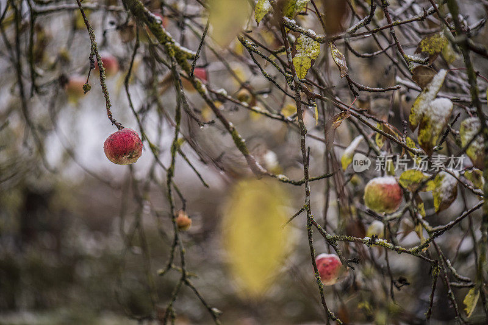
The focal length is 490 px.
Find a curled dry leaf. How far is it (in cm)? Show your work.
Position in the image: (426, 99)
Edge pixels: (410, 128), (443, 69)
Apparent span = sqrt((443 - 410)^2 + (128 - 69)^2) = 68 px
Physical span ≈ 6.5 cm
Distance from the camera = focal length * physical span / apparent span = 490 * 6.5 / 68 = 46.8 cm
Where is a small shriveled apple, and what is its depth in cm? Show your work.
Position in the image: (123, 146)
Edge pixels: (105, 153), (141, 141)
Apparent span = sqrt((141 - 105)^2 + (153 - 141)^2) = 38 px
Physical span ≈ 4.5 cm
Distance from the camera = focal length * physical span / apparent span = 490 * 4.5 / 38 = 58.0 cm
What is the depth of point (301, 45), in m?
0.533
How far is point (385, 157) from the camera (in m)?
0.712
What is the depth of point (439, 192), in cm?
56.5
